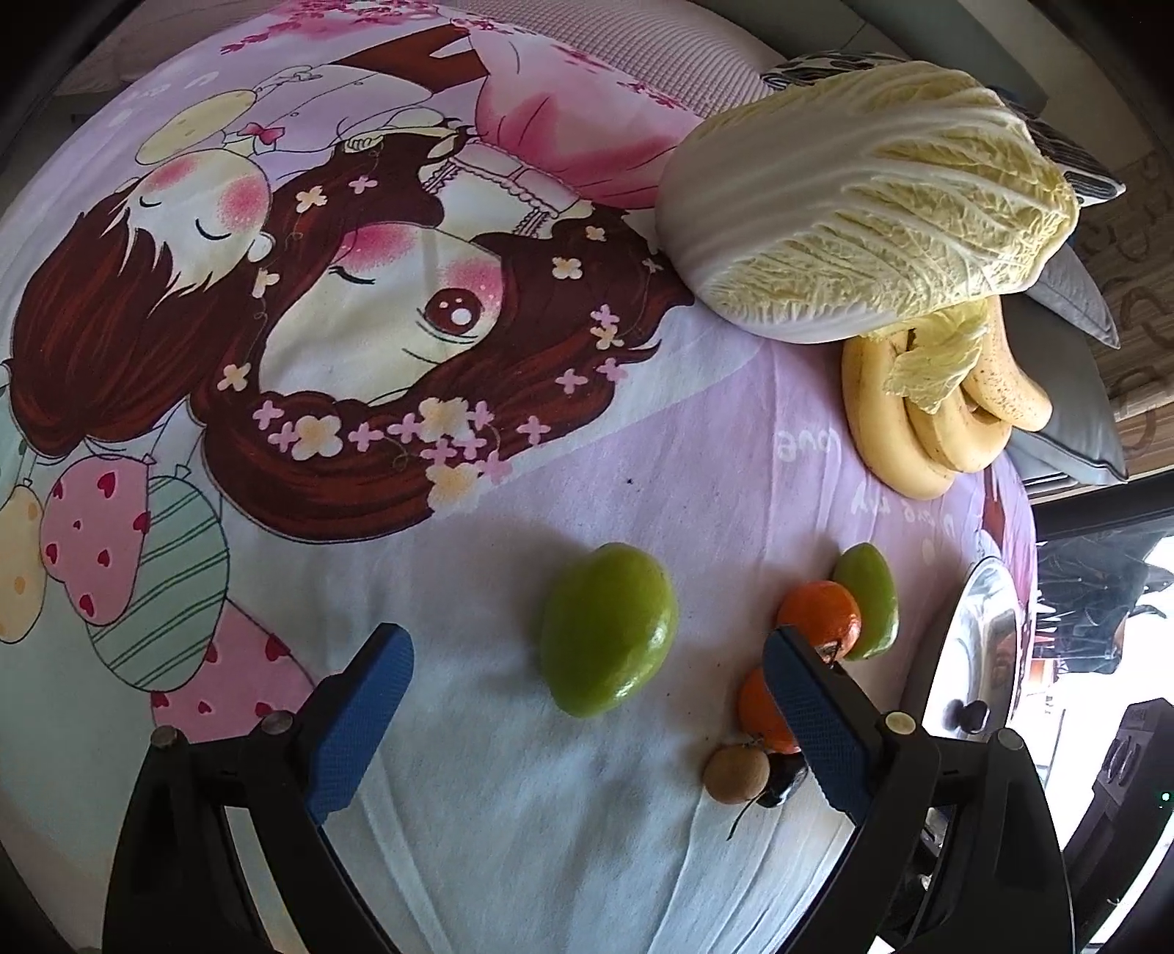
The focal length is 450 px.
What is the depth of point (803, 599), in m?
0.17
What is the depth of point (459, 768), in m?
0.12
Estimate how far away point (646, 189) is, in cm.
19.8
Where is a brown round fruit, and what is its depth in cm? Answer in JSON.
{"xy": [735, 773], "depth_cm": 14.5}
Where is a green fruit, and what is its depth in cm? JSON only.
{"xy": [609, 617], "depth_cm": 12.0}
